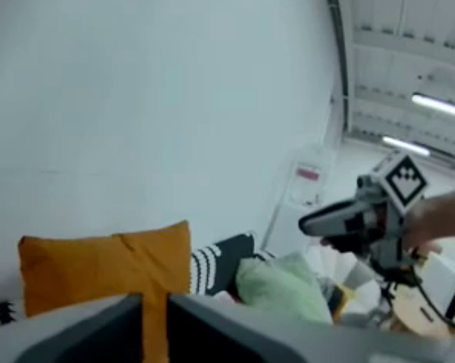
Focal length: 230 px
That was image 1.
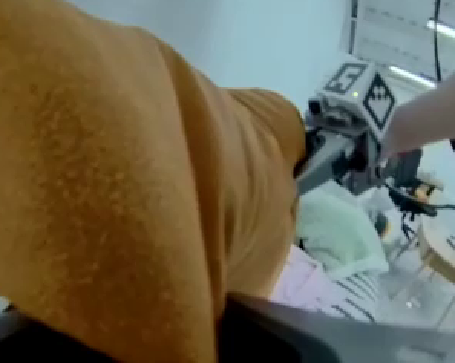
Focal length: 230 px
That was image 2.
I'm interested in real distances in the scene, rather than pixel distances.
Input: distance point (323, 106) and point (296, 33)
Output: 86.1 centimetres
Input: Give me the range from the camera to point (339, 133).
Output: 28.8 centimetres
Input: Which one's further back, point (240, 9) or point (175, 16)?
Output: point (240, 9)
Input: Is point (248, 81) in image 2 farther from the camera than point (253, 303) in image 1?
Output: no
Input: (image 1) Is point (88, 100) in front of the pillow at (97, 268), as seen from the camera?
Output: no
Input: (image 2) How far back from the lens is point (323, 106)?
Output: 31.8 centimetres
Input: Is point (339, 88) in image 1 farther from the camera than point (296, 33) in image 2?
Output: yes
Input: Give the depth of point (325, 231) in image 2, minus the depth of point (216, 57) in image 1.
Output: 28.1 centimetres
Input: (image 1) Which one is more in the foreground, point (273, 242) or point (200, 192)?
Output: point (200, 192)
